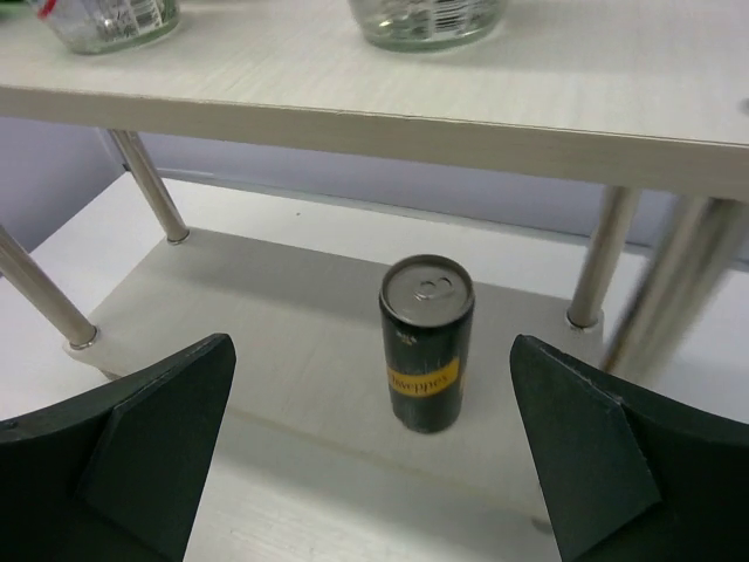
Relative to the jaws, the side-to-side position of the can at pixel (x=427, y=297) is 0.032 m right.
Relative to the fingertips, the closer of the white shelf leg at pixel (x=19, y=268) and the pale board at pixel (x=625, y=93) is the pale board.
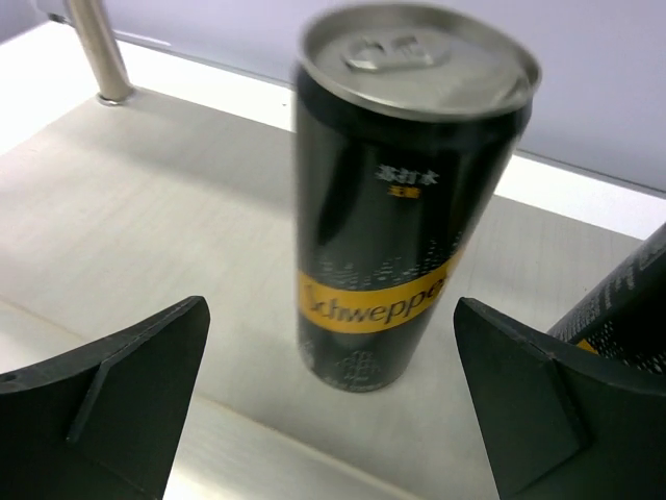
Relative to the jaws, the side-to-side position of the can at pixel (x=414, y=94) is 0.018 m right.
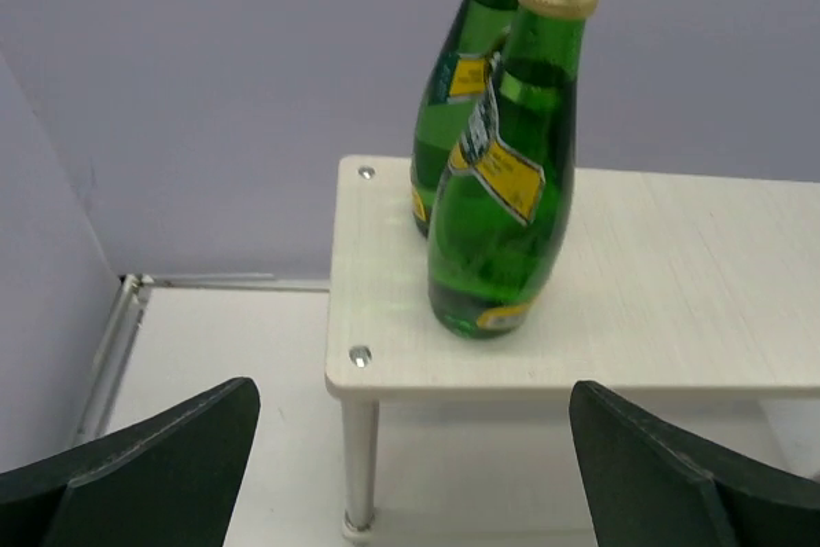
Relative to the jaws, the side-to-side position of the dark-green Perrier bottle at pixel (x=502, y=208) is 0.034 m right.
